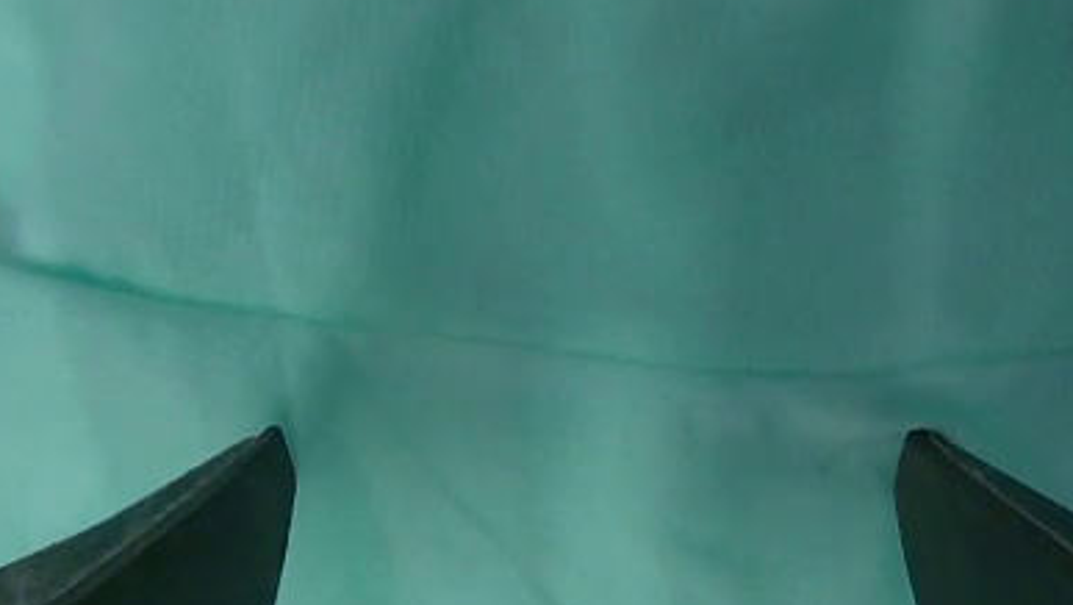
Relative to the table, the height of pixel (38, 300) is 0.000 metres.
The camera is 0.147 metres above the table.
